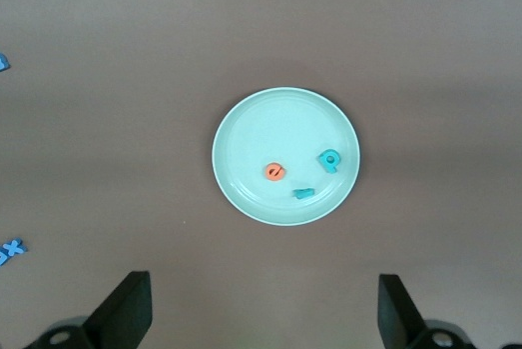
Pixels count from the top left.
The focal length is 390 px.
horizontal and vertical TCP correction for the mint-green plate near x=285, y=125 - right: 0.3 cm, then up: 3.9 cm
end effector to the mint-green plate axial - 37.0 cm
